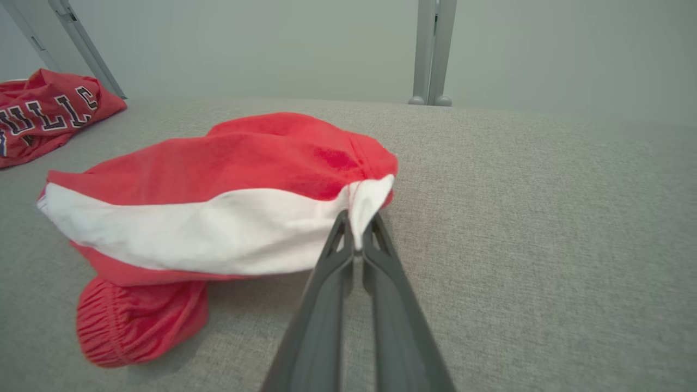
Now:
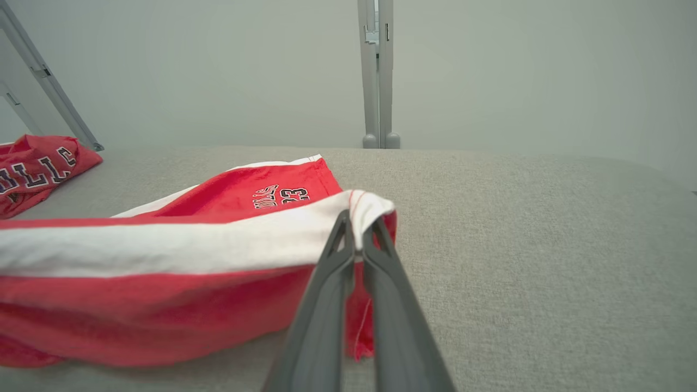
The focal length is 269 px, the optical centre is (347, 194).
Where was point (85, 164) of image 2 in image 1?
[107, 109]
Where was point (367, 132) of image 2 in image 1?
[414, 93]
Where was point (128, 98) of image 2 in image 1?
[155, 46]
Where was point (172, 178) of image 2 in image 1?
[203, 126]
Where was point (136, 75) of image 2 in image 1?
[164, 20]
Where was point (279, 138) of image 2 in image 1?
[315, 96]
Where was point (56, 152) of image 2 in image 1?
[75, 92]
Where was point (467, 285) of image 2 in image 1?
[613, 283]
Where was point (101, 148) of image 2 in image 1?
[125, 97]
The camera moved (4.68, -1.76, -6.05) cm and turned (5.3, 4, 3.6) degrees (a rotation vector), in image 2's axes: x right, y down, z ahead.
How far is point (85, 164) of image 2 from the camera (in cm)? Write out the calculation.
Match in image 1: (107, 109)
Lens distortion: too large to triangulate
Estimated depth: about 42.0 cm
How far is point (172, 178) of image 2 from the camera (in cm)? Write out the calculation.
Match in image 1: (203, 126)
Lens distortion: small
With the camera's turn undone = (203, 126) rotated by (-5.3, -4, -3.6) degrees = (177, 160)
Parallax in y = 160 - 178 = -18 px
Pixels from centre = 160 - 194 = -34 px
Depth = (focal length * move down - pixels from centre * move ahead) / parallax = (269 * (-1.76) - (-34) * (-6.05)) / (-18) = (-473.44 - 205.7) / (-18) = -679.14 / (-18) = 37.7 cm
